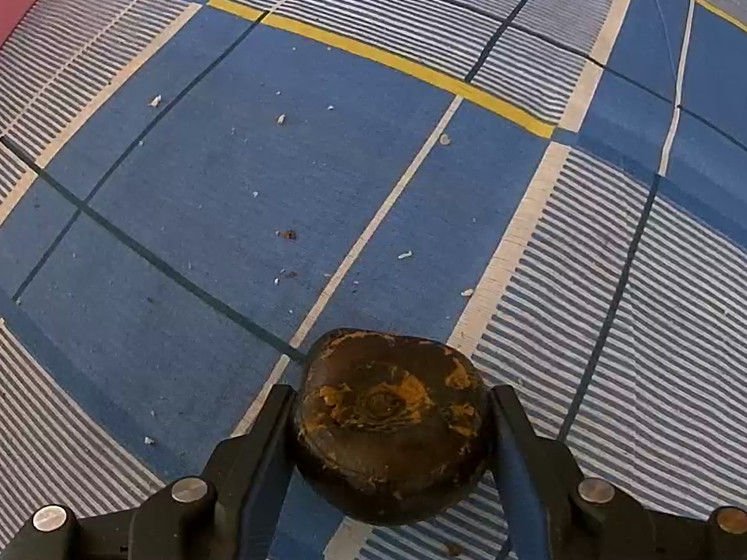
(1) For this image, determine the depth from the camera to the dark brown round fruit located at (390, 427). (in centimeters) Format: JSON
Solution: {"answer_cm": 10.0}
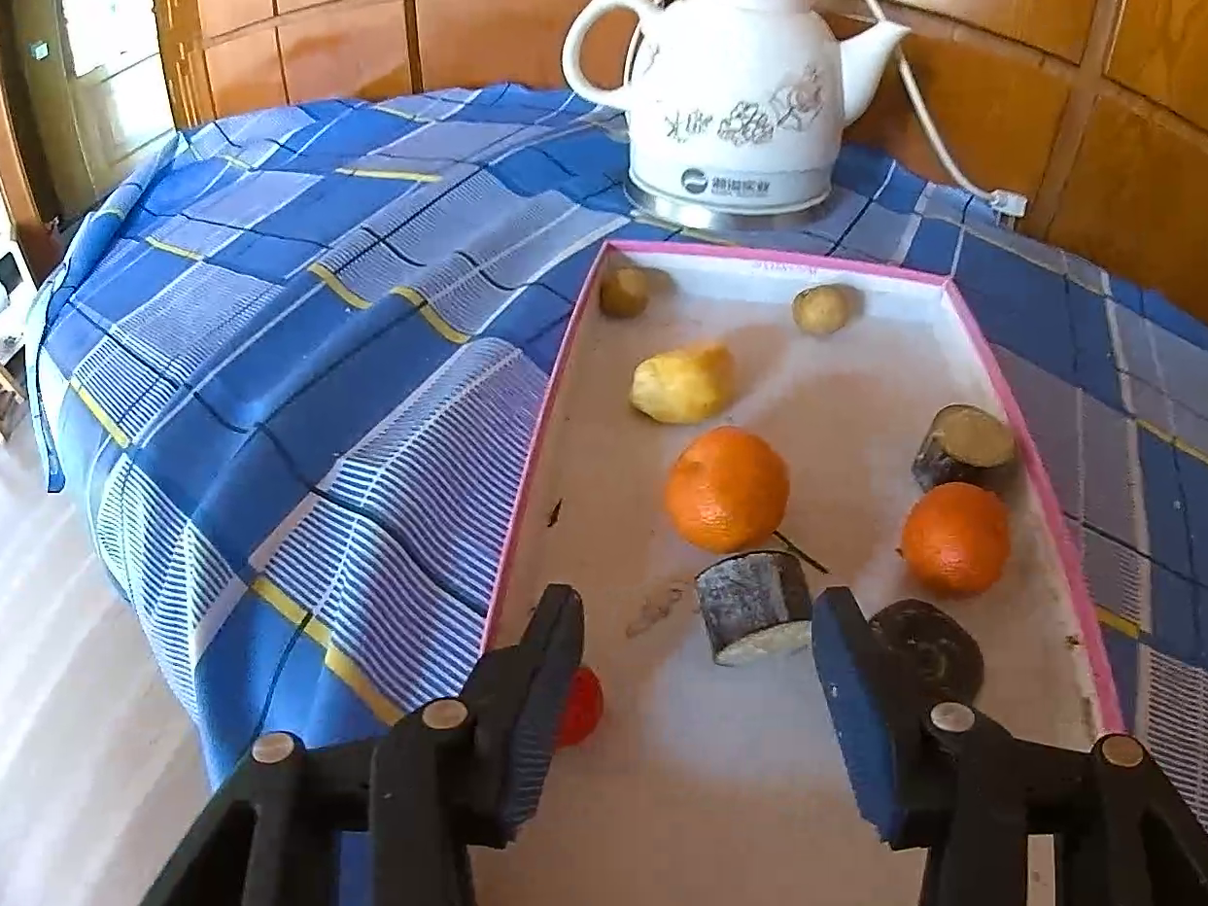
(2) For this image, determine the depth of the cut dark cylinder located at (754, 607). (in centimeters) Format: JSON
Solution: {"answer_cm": 16.3}
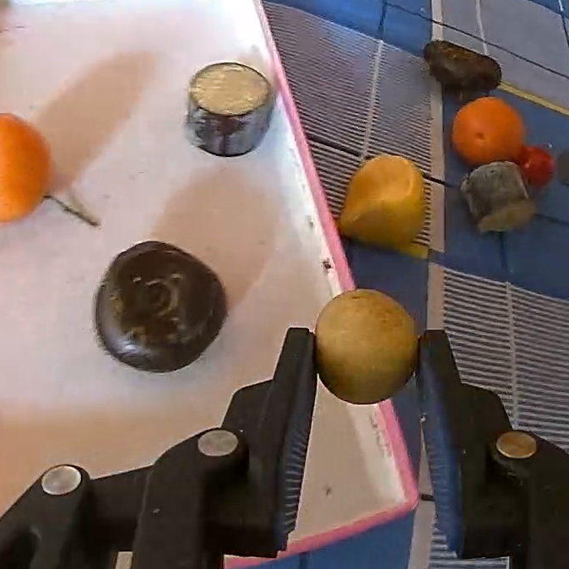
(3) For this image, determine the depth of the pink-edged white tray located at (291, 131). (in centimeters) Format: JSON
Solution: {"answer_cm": 21.7}
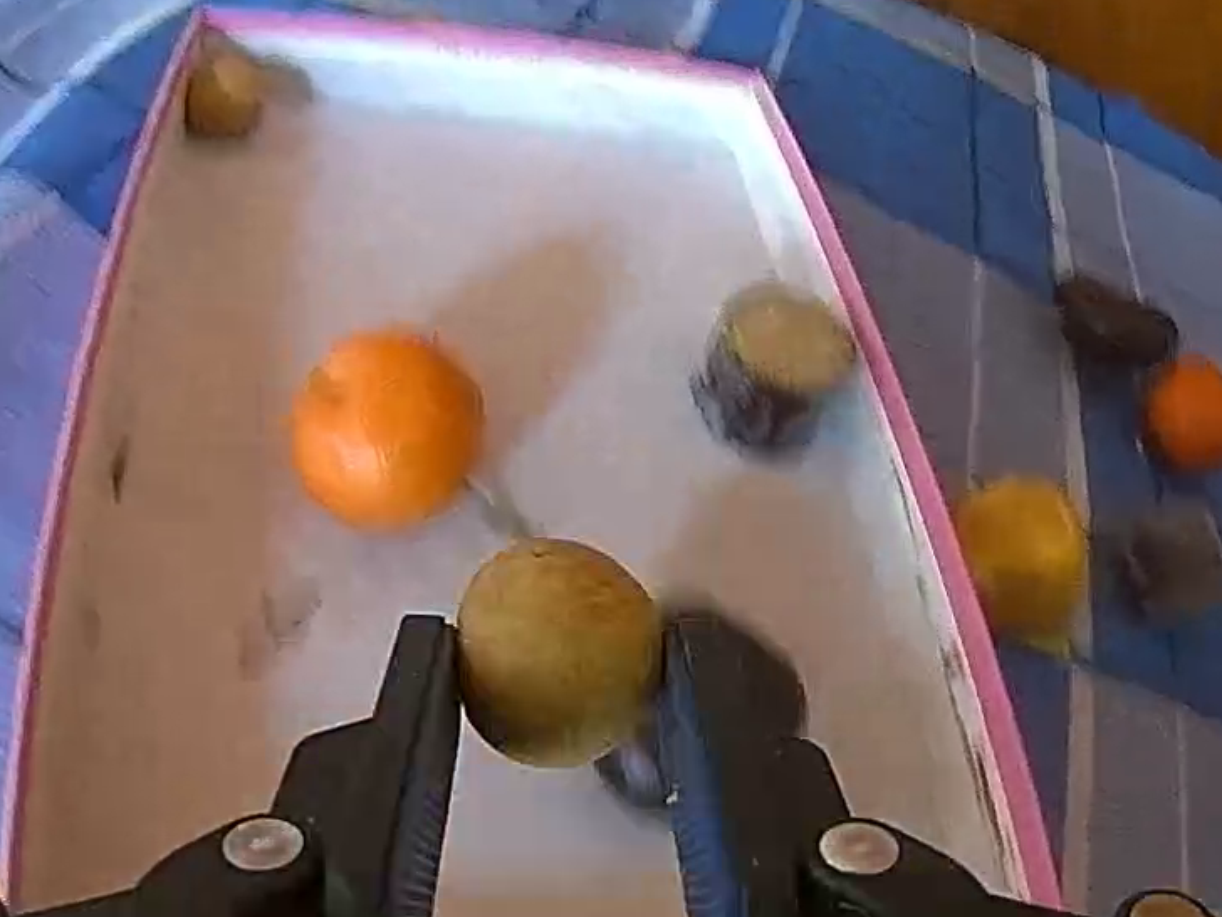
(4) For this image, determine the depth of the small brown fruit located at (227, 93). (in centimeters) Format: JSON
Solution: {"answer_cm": 28.9}
